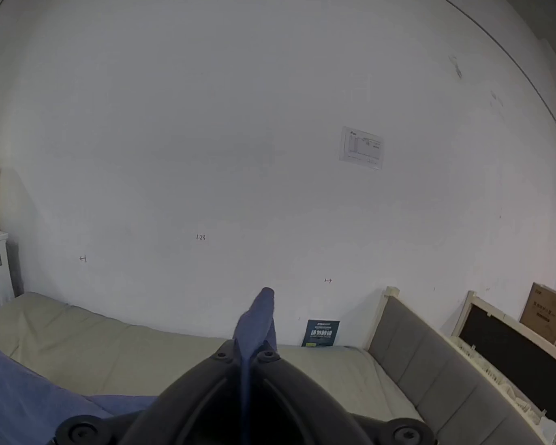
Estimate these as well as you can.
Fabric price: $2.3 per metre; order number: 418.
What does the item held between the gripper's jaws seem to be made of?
It seems to be made of fabric.

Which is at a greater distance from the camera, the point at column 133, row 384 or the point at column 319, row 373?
The point at column 319, row 373 is more distant.

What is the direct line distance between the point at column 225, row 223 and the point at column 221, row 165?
That's roughly 22.7 centimetres.

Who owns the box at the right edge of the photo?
I can't tell who owns the box from the photo.

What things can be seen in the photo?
There is a black gripper holding blue cloth, a beige padded surface, a grey padded panel, a dark printed item, a brown box, and a pale wall with a sheet of paper on it.

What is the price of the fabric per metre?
$2.3 per metre

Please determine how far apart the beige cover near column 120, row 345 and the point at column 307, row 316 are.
Straight line: 84.4 centimetres.

